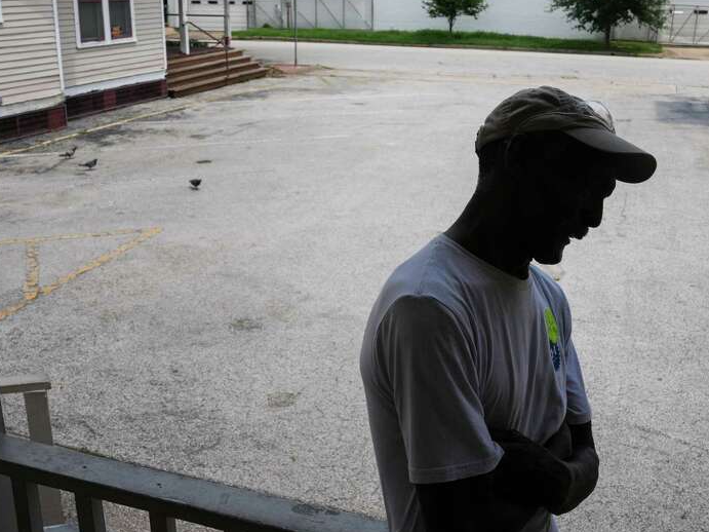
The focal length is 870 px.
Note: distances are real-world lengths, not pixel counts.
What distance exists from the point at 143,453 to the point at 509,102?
4.35 meters

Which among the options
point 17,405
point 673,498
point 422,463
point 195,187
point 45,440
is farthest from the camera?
point 195,187

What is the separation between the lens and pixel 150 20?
20823mm

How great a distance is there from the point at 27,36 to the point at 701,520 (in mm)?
15396

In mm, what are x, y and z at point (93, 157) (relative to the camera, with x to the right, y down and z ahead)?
(-4553, -1892, 14923)

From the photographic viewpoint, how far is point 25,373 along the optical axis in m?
6.61

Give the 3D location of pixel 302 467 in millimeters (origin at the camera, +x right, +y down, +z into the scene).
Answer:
(-330, 1268, 5435)

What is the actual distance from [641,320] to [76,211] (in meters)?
7.32

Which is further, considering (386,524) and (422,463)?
(386,524)

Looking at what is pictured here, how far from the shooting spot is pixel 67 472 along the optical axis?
2.50 m

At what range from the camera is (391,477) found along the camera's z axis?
189 cm

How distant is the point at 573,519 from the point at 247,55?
25.8 metres

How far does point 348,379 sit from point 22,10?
1284 centimetres

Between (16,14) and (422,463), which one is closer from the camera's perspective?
(422,463)

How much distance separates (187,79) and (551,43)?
21406 millimetres

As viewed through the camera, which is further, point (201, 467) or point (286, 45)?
point (286, 45)

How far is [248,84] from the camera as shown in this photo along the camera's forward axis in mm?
24810

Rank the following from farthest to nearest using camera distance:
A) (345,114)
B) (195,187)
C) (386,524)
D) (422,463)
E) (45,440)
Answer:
(345,114)
(195,187)
(45,440)
(386,524)
(422,463)

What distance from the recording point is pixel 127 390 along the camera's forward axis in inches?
252

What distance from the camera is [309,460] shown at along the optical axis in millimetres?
5527

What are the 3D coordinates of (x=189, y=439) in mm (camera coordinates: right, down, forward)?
(-1103, 1155, 5735)

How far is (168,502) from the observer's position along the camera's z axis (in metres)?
2.36

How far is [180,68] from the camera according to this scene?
23.3m
